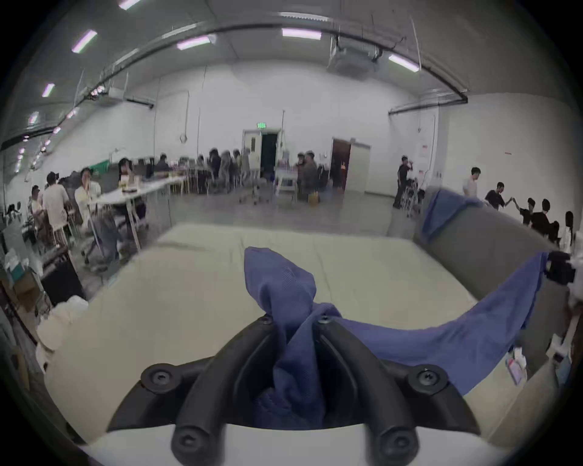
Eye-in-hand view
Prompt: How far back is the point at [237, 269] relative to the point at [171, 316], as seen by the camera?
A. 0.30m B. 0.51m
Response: A

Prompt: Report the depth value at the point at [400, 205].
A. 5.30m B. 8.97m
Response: A

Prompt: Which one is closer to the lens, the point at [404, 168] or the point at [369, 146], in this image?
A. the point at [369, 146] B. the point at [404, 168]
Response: B

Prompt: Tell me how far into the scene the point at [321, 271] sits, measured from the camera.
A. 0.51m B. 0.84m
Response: B

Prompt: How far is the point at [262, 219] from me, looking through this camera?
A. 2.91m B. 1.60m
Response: A

